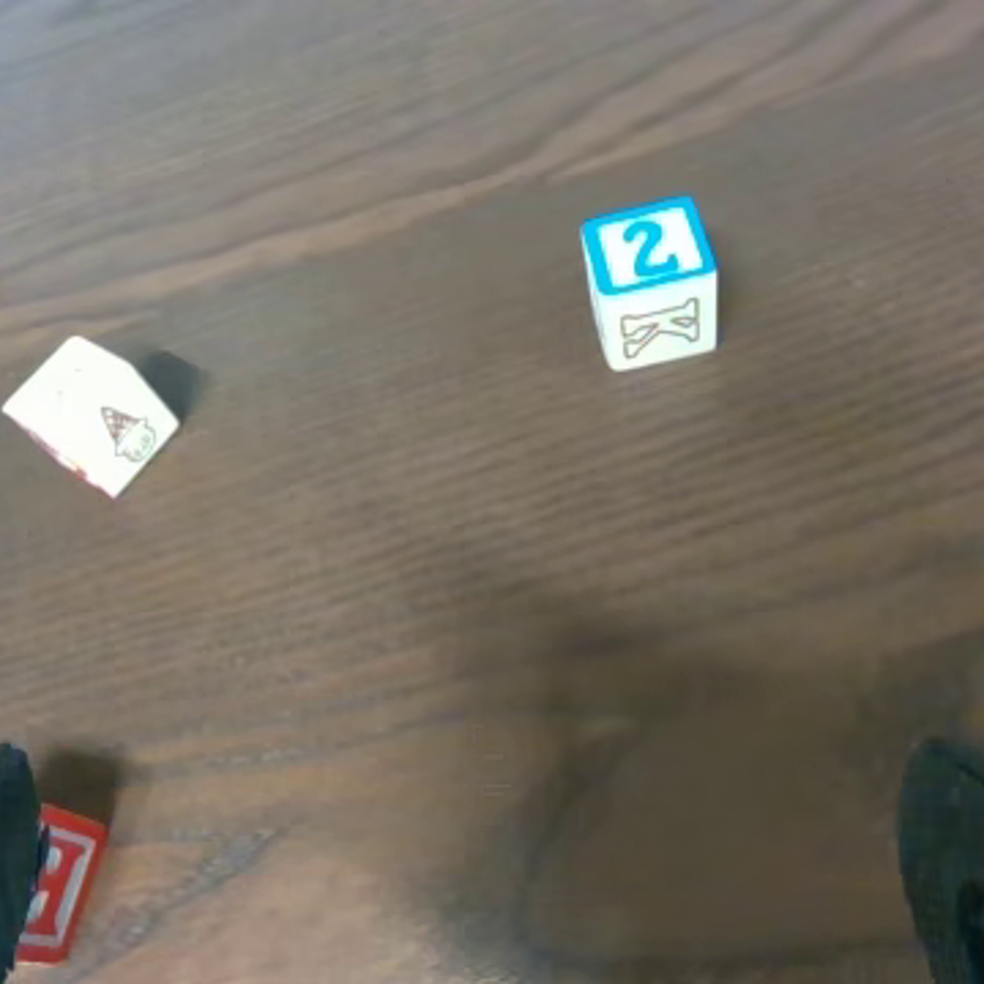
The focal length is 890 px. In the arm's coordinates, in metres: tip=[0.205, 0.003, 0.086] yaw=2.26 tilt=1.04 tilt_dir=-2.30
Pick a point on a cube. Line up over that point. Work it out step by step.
Cube: pixel (649, 255)
Spot straight below the gripper: (579, 935)
Error right in the picture ≈ 0.032 m
Error up in the picture ≈ 0.149 m
Picture right, in the arm's axes = (cos(yaw), sin(yaw)) = (cos(2.26), sin(2.26)) = (-0.636, 0.772)
Picture up, in the arm's axes = (-sin(yaw), cos(yaw)) = (-0.772, -0.636)
Move = error right × picture right + error up × picture up = 0.032 × (-0.636, 0.772) + 0.149 × (-0.772, -0.636) = (-0.135, -0.070) m
Goal = tip + move = (0.205, 0.003) + (-0.135, -0.070) = (0.070, -0.067) m
Distance to move = √((-0.135)² + (-0.070)²) = 0.152 m
Lined up already (within 0.02 m)? 0.152 ≥ 0.02, so no
